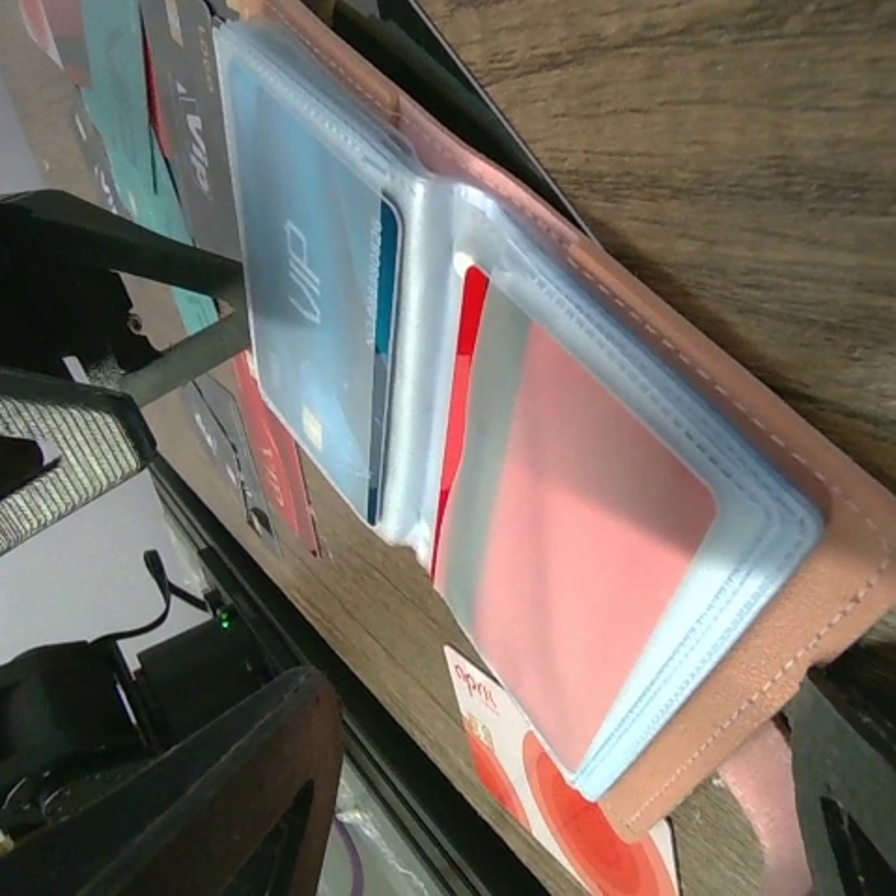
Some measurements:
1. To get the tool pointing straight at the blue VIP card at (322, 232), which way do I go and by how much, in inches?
left: 2 in and up: 2 in
